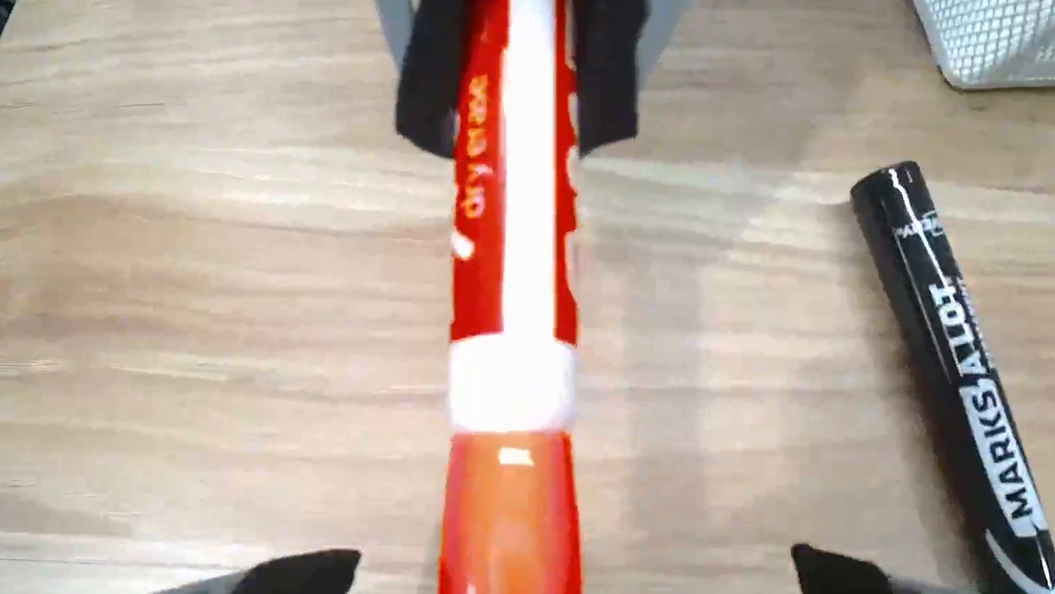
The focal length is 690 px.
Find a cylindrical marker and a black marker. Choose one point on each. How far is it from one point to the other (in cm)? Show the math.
Cylindrical marker: at (510, 564), depth ≈ 7.9 cm
Black marker: at (895, 208), depth ≈ 17.1 cm
Offset across the image ≈ 11.1 cm
Depth offset = 17.1 - 7.9 = 9.2 cm
Distance = √(offset across the image² + depth offset²) = √(11.1² + 9.2²) = 14.4 cm
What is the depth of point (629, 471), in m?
0.167
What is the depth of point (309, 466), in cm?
16.0
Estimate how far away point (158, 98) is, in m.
0.175
